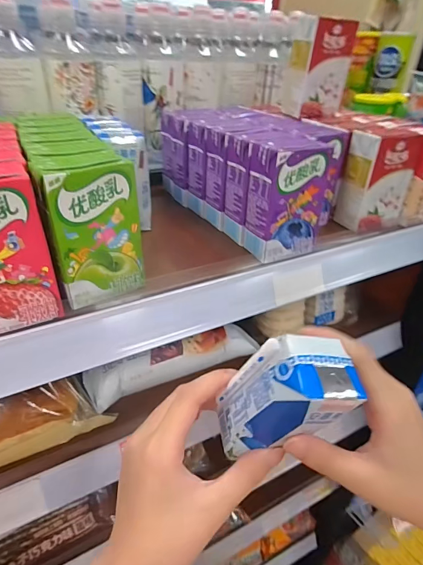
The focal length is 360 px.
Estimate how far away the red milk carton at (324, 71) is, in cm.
45.0
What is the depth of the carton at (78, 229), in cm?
27.5
